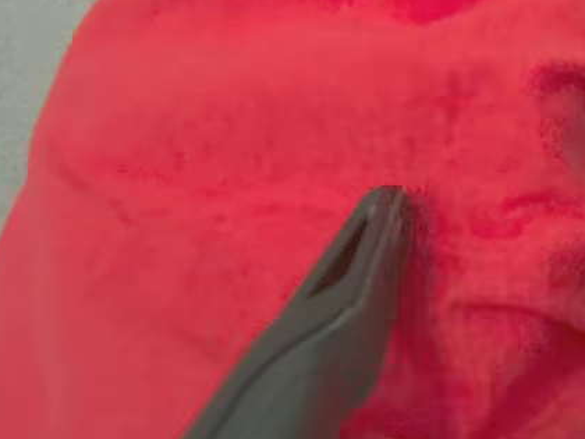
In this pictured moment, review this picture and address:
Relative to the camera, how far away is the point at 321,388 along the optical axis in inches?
3.18

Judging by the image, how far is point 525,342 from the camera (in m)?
0.098

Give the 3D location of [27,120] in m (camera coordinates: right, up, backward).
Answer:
(-0.094, 0.038, -0.292)

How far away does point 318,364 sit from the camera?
0.266ft

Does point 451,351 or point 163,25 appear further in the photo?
point 163,25

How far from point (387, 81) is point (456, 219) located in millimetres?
26

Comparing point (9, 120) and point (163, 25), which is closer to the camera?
point (163, 25)

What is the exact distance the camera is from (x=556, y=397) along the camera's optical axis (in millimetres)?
99

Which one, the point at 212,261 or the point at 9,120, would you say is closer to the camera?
the point at 212,261

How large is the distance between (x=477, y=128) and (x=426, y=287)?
0.026 m

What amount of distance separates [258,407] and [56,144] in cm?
9.1

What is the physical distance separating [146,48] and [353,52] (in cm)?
4.3

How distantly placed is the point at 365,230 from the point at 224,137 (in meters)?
0.039

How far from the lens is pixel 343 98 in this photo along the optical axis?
117mm

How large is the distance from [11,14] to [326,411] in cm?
30.8

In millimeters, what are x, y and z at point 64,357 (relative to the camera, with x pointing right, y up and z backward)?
(-38, -24, -141)

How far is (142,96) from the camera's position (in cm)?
13.6

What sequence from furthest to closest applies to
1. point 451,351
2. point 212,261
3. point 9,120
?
point 9,120 > point 212,261 > point 451,351

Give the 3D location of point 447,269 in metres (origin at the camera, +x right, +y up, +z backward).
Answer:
(0.023, -0.008, -0.105)

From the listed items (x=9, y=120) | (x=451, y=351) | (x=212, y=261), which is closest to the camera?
(x=451, y=351)

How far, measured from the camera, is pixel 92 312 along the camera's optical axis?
13.8 cm

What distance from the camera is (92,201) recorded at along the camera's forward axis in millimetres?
143

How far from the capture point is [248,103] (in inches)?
4.94
